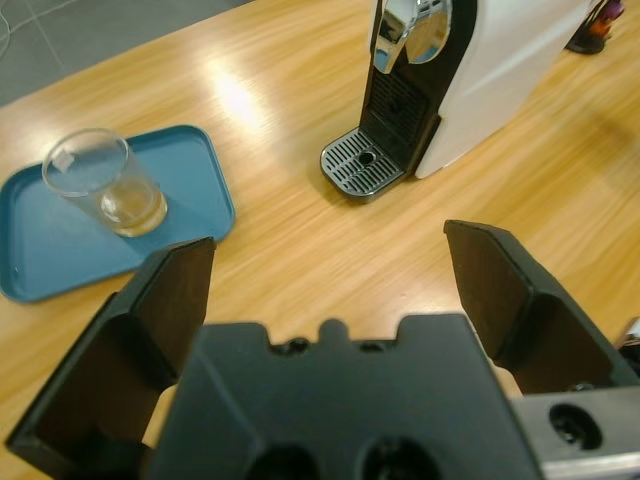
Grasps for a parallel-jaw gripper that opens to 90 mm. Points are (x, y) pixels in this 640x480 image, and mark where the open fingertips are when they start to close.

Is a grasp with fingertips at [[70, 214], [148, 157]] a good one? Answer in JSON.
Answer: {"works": true}

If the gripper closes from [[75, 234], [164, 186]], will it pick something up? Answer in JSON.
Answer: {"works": false, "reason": "slips"}

